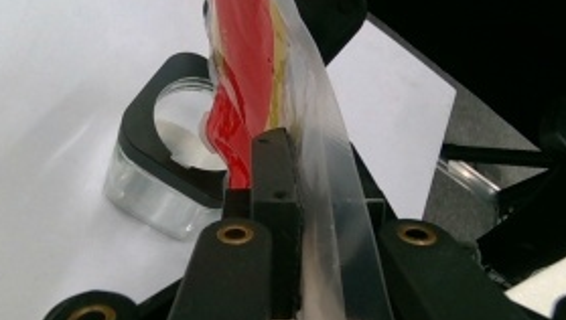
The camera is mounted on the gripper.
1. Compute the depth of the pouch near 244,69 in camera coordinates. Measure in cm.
14.3 cm
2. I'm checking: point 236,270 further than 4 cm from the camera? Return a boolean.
true
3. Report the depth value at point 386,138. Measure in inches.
16.0 in
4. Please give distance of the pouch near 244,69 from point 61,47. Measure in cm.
21.5 cm
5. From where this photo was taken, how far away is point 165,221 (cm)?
26.2 cm
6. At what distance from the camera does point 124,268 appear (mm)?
256 mm
